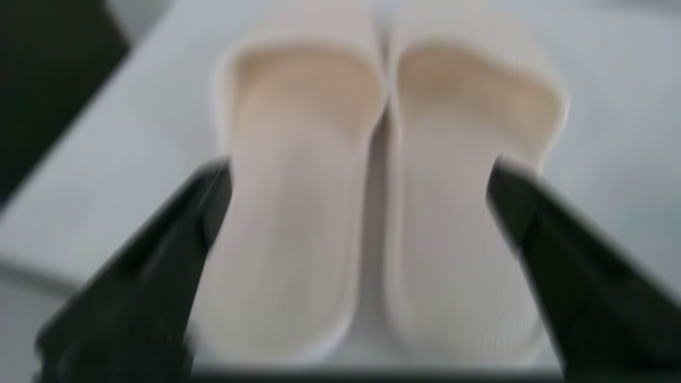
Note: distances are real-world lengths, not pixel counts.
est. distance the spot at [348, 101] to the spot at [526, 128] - 12 centimeters.
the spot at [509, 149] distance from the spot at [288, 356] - 18 centimeters.
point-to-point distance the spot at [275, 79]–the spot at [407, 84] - 10 centimeters.
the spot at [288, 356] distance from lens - 16 centimeters.
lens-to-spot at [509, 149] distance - 22 centimeters.
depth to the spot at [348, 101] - 24 centimeters.
